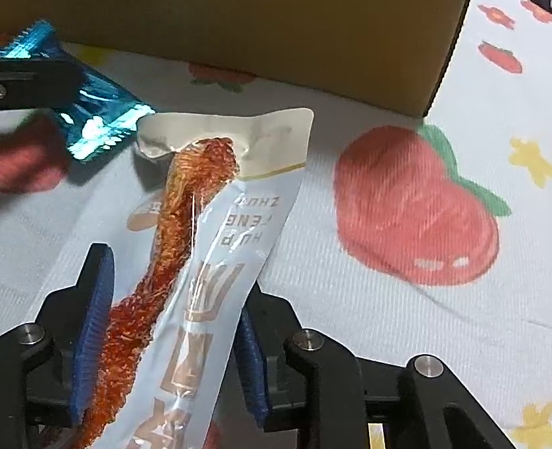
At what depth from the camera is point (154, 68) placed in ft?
0.62

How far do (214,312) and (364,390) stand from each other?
0.04 m

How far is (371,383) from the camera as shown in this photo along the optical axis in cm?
8.1

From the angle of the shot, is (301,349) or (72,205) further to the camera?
(72,205)

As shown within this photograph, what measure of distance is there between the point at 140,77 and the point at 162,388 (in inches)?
5.91

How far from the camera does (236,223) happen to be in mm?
120

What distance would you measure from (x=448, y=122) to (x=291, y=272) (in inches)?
4.54

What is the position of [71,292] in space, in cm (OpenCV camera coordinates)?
(-4.8, 1.8, 8.9)

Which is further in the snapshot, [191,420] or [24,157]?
[24,157]

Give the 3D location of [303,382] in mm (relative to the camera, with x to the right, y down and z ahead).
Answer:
(7, 32, 79)

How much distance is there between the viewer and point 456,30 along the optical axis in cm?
14.2

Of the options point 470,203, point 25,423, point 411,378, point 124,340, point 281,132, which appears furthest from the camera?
point 470,203

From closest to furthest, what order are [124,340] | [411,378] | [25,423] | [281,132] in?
[25,423] < [411,378] < [124,340] < [281,132]

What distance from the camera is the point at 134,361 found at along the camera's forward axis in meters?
0.10

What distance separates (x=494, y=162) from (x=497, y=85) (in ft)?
0.23

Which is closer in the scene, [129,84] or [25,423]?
[25,423]

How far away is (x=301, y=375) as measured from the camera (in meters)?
0.08

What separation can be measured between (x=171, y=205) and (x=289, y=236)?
0.04 m

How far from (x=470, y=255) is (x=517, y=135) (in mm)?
88

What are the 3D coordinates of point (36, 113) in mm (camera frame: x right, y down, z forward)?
(-112, -51, 163)

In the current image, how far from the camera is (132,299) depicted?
0.362ft

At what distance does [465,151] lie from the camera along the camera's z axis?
0.18 metres

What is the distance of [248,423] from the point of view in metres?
0.11
